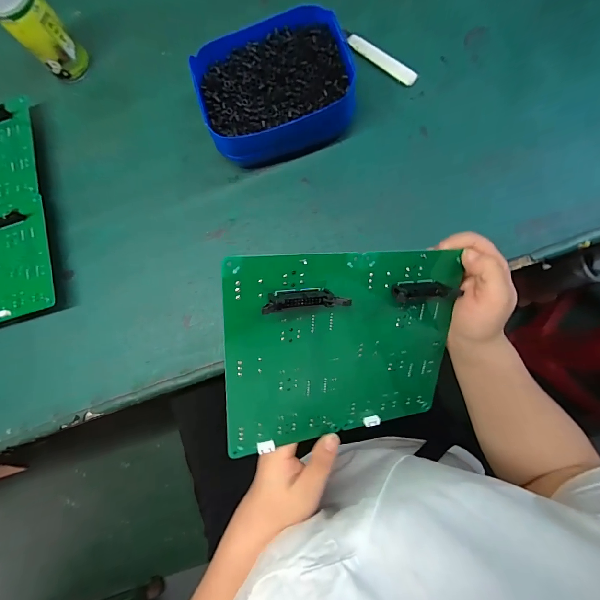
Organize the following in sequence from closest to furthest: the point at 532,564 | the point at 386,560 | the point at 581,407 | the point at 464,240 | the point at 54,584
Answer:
1. the point at 532,564
2. the point at 386,560
3. the point at 464,240
4. the point at 581,407
5. the point at 54,584

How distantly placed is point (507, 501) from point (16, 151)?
718 mm

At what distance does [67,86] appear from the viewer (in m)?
0.516

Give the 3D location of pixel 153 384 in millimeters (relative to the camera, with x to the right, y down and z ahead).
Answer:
(-195, 112, 423)

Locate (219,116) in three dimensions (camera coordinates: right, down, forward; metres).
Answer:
(-0.108, -0.244, 0.424)

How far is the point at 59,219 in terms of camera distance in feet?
1.559

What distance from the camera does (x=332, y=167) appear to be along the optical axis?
0.447 m

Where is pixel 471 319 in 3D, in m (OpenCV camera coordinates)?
(0.142, 0.016, 0.264)

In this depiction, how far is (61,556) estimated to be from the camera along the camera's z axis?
1.126 m

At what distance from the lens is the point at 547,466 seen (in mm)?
318

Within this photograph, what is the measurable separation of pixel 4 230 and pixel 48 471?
1054mm

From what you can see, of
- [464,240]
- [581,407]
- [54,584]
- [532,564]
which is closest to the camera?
[532,564]

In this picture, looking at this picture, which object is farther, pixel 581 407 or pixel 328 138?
pixel 581 407

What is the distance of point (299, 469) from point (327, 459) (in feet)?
0.086

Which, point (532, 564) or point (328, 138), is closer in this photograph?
point (532, 564)

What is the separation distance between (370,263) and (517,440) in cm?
26.2

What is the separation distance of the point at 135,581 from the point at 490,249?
1609 millimetres

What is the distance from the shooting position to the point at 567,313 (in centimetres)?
102.2

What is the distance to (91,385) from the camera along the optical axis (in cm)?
43.3

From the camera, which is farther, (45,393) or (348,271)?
(45,393)

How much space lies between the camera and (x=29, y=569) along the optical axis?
3.726 ft

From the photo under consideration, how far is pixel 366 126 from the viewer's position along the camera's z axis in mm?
456

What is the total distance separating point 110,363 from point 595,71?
0.744 meters
